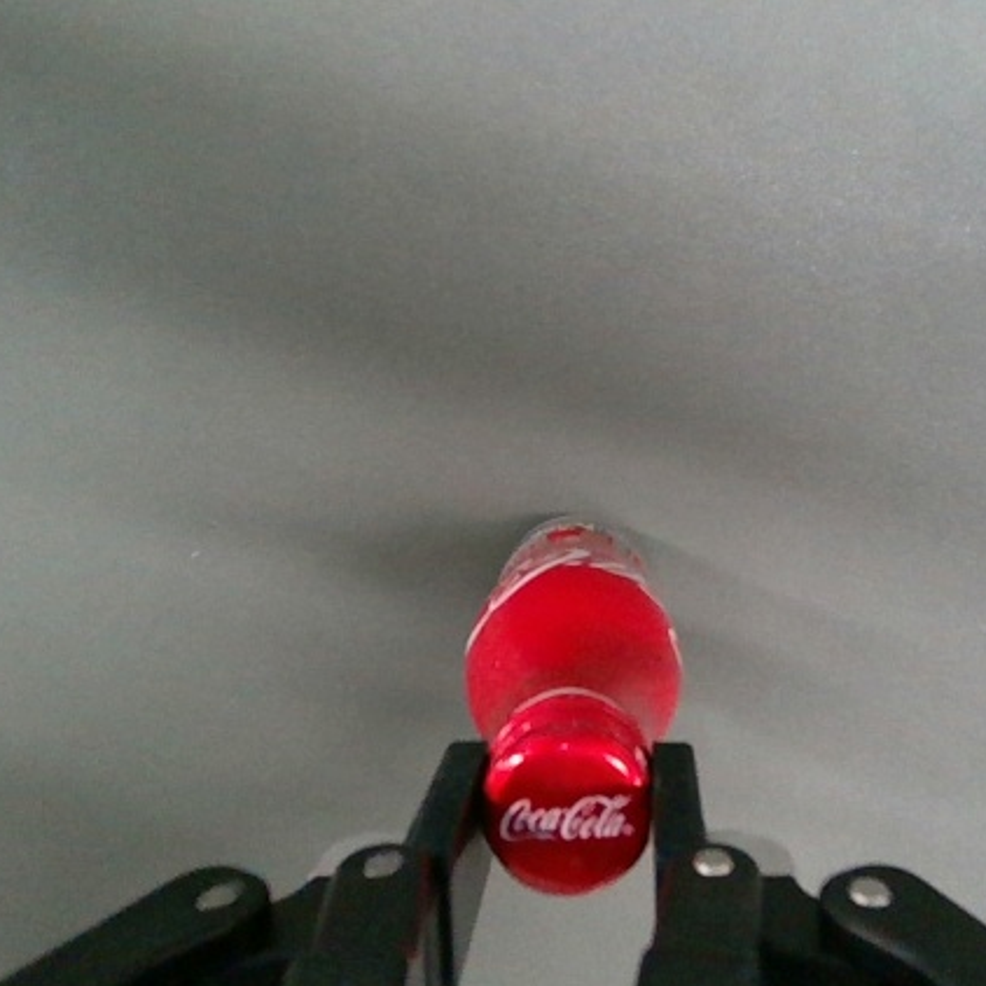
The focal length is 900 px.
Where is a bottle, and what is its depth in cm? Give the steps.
Position in the image: (573, 657)
Opposite edges: (468, 686), (667, 728)
Span in pixels = sqrt((667 - 468)^2 + (728 - 686)^2) = 203 px
True span ≈ 4.1 cm
Distance from the camera = focal length * true span / span in pixels = 900 * 4.1 / 203 = 18.2 cm
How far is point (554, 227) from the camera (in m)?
0.31
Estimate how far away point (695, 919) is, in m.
0.10
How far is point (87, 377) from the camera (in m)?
0.31
